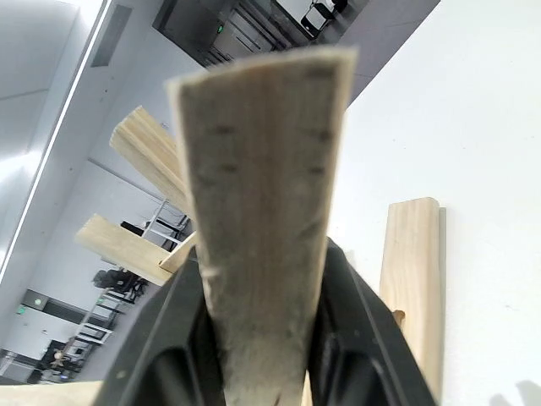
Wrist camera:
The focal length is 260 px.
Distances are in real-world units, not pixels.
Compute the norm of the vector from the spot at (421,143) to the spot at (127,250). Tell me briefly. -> Best guess: 33 cm.
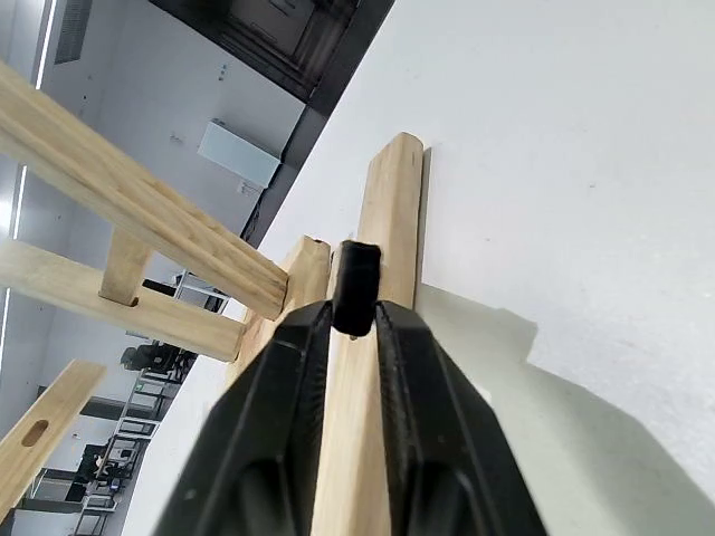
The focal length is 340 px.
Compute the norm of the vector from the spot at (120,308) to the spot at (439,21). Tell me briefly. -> Best guess: 33 cm.
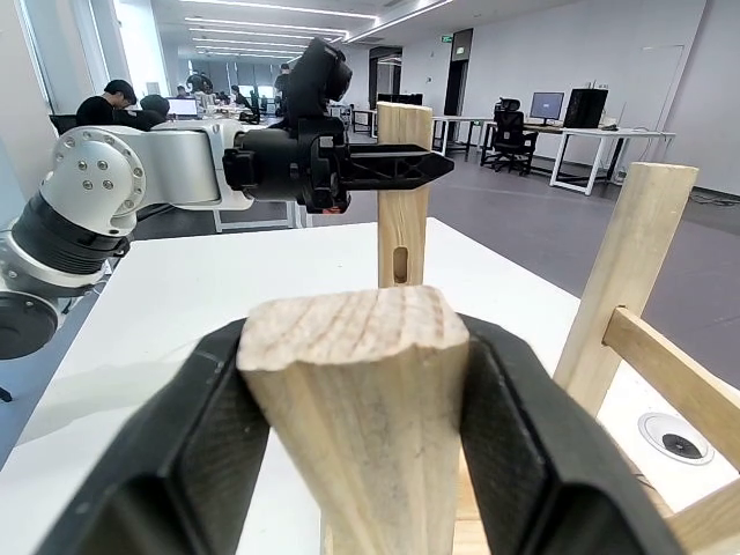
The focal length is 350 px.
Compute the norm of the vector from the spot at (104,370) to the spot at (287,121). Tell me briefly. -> Best guess: 33 cm.
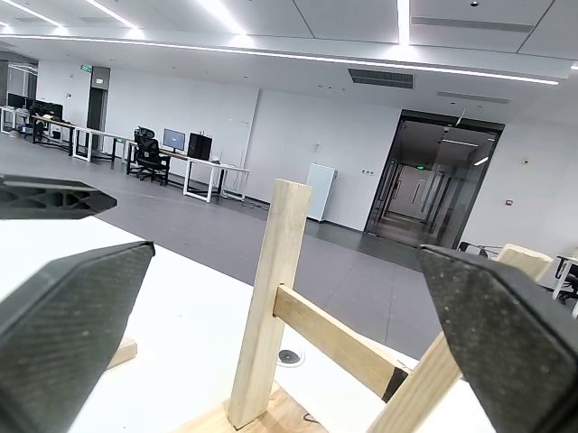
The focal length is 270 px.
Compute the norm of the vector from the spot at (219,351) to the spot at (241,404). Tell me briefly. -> Best guess: 13 cm.
